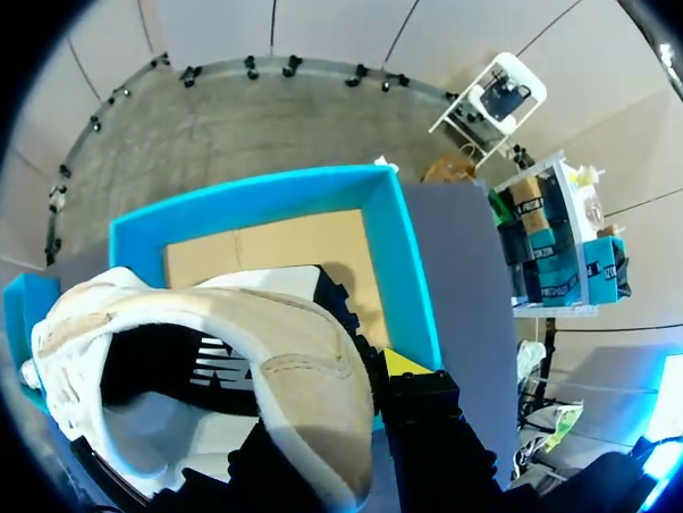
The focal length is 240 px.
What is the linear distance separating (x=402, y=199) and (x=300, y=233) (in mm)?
177

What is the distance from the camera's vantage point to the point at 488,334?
41.5 cm

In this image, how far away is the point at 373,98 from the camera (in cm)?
142.7

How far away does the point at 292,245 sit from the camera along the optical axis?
37.0cm

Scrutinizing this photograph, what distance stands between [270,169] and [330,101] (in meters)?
0.654

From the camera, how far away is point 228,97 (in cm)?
122.4

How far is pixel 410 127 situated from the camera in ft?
4.701

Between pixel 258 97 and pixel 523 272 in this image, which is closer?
pixel 523 272

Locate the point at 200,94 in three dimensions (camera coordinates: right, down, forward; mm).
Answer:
(-1038, -1145, 1190)

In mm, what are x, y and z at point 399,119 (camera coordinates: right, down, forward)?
(384, -953, 1429)

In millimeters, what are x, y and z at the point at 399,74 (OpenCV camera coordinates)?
(405, -1394, 1393)

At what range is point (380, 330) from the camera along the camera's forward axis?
373 mm

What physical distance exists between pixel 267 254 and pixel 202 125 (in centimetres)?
138.2

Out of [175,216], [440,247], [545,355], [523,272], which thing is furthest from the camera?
[545,355]

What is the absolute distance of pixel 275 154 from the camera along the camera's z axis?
47.59 inches

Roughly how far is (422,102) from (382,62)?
1.483 ft

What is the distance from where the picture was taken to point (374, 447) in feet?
1.098

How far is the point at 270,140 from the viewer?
1.220m

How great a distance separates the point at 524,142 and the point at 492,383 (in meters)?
2.241

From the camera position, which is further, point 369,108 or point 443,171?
point 369,108

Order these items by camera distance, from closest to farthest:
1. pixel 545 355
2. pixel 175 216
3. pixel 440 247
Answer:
pixel 175 216
pixel 440 247
pixel 545 355

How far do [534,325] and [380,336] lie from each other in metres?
1.814

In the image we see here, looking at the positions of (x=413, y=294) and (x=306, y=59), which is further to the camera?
(x=306, y=59)
